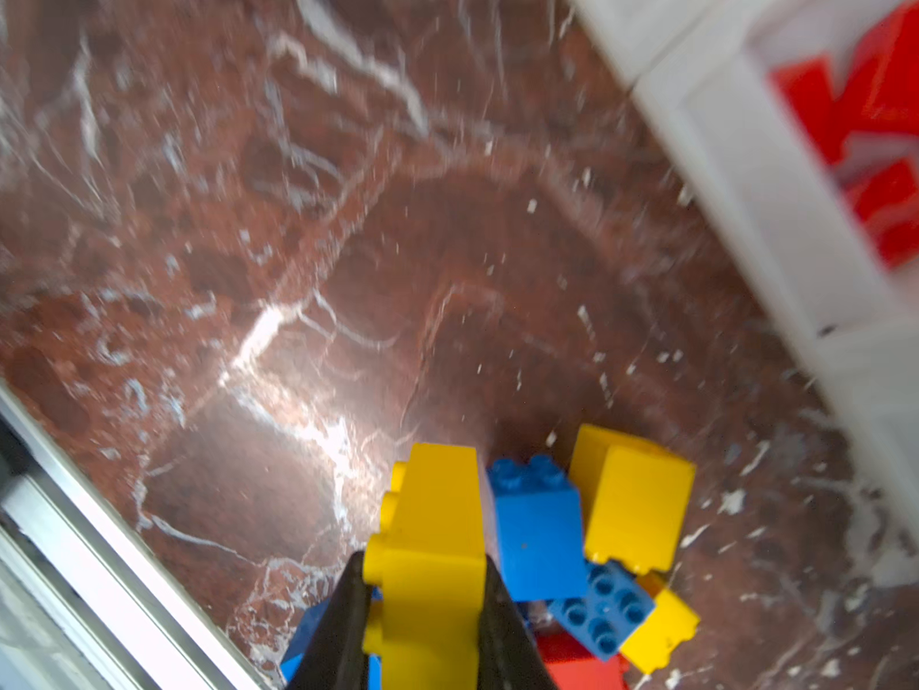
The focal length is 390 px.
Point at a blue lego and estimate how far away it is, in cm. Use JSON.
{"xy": [603, 616], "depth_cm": 16.0}
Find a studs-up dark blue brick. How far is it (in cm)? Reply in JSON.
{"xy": [538, 511], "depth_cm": 14.7}
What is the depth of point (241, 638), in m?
0.19
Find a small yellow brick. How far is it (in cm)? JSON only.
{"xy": [634, 482], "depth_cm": 14.4}
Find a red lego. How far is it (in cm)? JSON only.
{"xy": [565, 657], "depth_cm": 16.7}
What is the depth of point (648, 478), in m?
0.14
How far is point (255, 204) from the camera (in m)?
0.18
